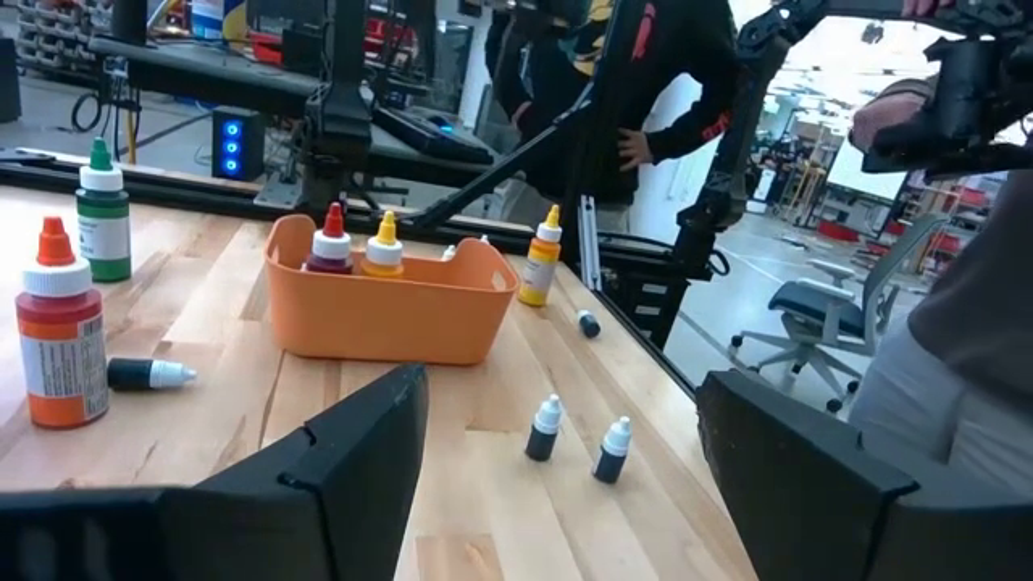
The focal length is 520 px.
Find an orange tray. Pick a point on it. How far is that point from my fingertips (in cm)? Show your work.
Where the fingertips would meet: at (569, 386), depth ~ 11.0 cm
Orange tray: at (425, 317), depth ~ 43.4 cm
Ahead = object depth - fingertip depth = 43.4 - 11.0 = 32.4 cm
Right of the fingertips ~ -9.0 cm
Down from the fingertips ~ -0.1 cm
Straight-line distance = sqrt(ahead**2 + right**2 + down**2) = sqrt(32.4**2 + (-9.0)**2 + (-0.1)**2) = 33.6 cm
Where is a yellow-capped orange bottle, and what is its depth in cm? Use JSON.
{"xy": [543, 255], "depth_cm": 63.5}
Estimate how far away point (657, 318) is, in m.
1.116
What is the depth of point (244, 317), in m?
0.466
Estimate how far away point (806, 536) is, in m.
0.073
